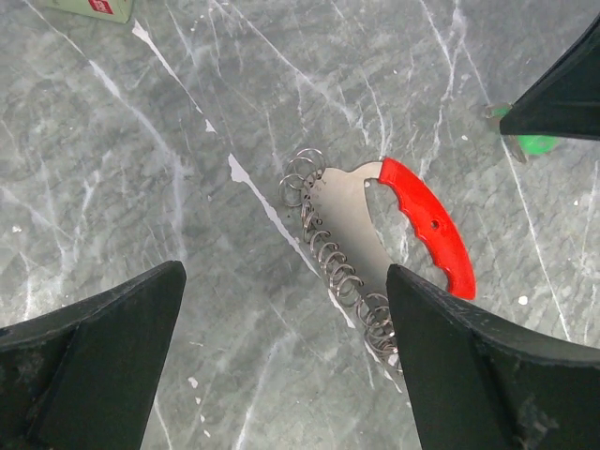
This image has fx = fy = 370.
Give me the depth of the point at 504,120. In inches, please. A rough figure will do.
11 in
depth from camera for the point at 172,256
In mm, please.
230 mm
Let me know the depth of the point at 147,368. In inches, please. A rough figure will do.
5 in
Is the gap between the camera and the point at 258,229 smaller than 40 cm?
yes
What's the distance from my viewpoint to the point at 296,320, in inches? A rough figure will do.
9 in
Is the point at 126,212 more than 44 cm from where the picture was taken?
no
